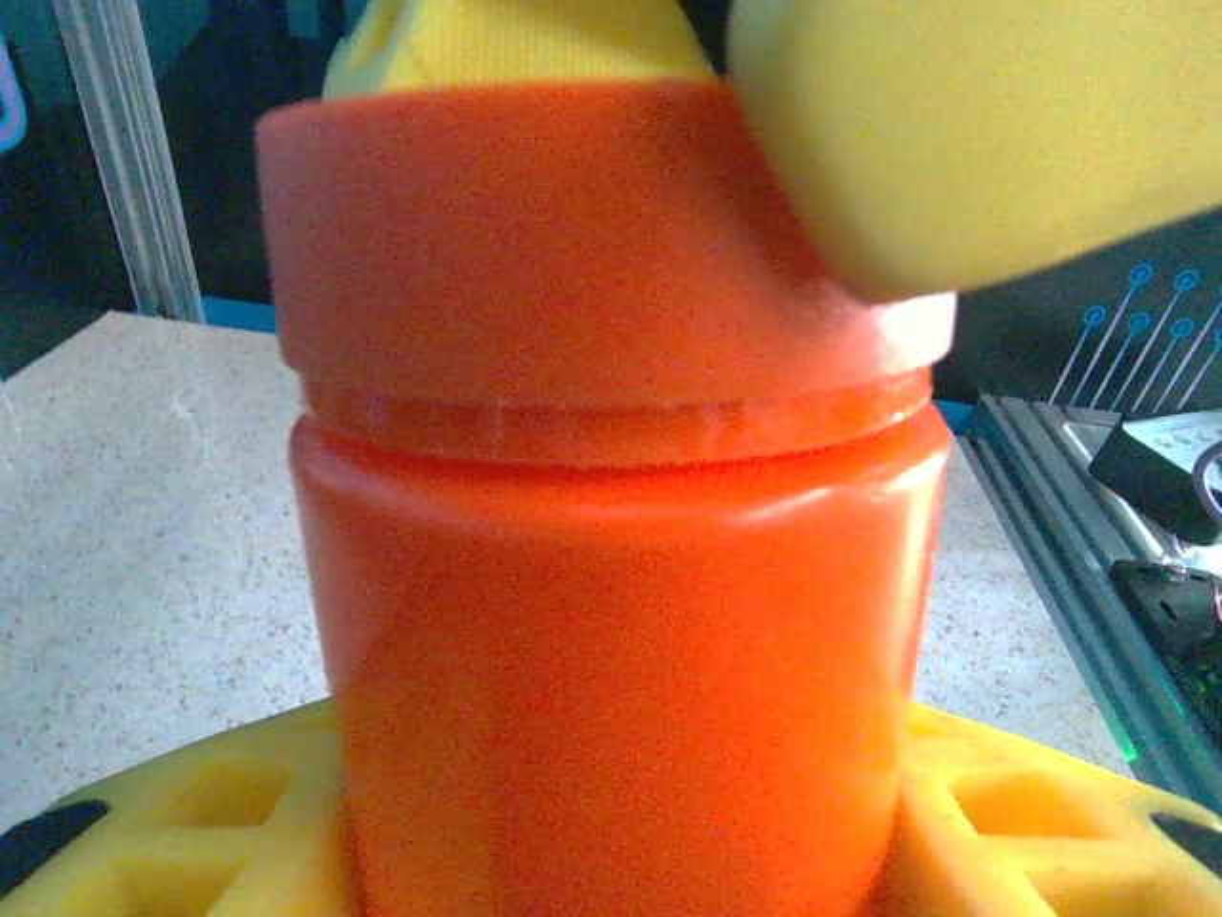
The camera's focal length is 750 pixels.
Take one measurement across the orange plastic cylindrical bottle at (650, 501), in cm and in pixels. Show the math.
Physical span ≈ 4.6 cm
Edges: (302, 511), (939, 493)
Apparent span = √((939 - 302)² + (511 - 493)²) = 637 px
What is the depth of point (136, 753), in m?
0.31
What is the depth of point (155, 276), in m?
0.63
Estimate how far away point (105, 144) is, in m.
0.57
